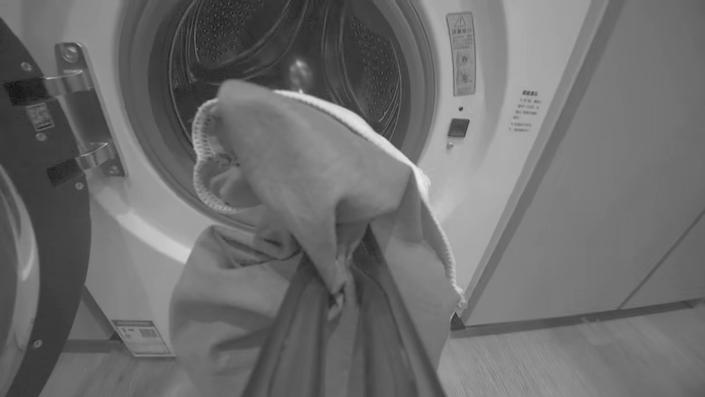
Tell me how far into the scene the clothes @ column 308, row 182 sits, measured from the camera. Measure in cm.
The depth is 7.6cm.
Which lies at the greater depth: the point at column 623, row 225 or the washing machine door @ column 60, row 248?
It would be the point at column 623, row 225.
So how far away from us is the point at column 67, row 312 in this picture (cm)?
The camera is 26.3cm from the point at column 67, row 312.
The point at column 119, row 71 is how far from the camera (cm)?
The camera is 25.6cm from the point at column 119, row 71.
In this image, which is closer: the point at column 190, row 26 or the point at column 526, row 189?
The point at column 190, row 26.
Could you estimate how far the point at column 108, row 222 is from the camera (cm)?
About 32.4cm.
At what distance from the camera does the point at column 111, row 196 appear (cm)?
I'd say 31.9cm.
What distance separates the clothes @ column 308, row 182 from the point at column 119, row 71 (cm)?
Close to 30.3cm.
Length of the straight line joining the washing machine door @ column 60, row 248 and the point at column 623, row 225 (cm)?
Looks like 76.4cm.
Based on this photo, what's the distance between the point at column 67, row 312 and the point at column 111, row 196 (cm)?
I get 13.2cm.
